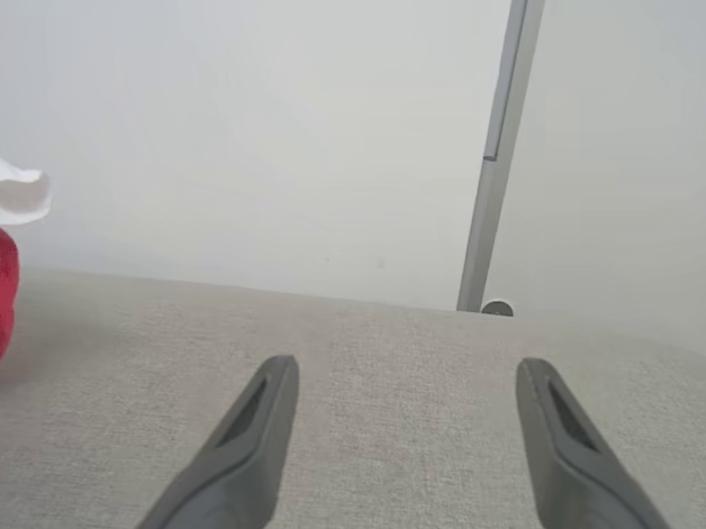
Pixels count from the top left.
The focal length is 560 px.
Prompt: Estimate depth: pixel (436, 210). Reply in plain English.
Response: About 64.0 cm from the camera.

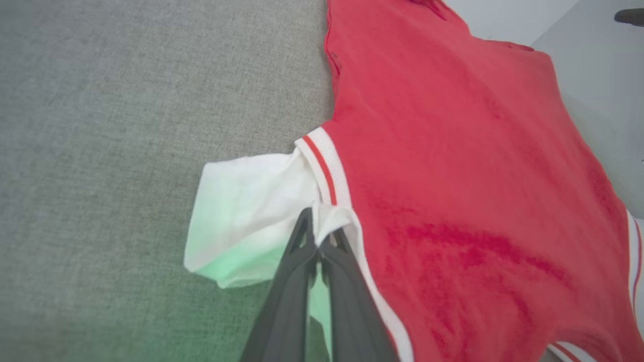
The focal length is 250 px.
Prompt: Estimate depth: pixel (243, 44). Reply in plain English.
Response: About 16.0 cm from the camera.

